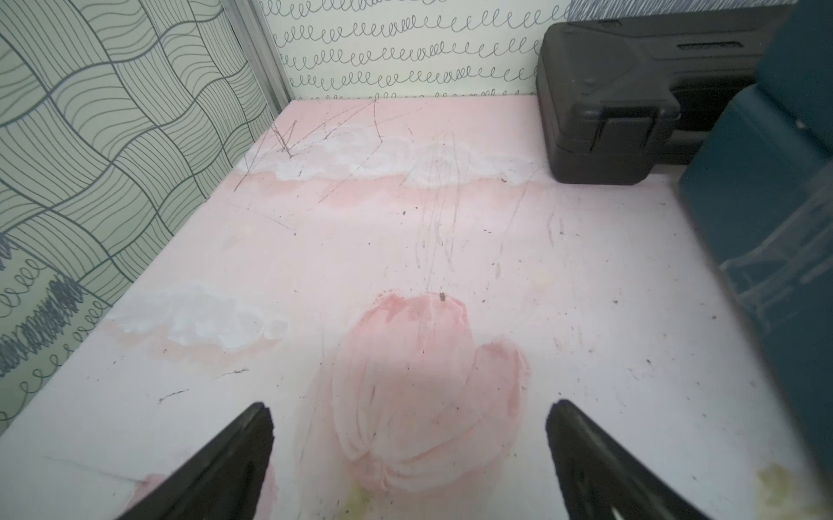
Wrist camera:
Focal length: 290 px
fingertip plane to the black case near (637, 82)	17.8 cm
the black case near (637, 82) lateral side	Right
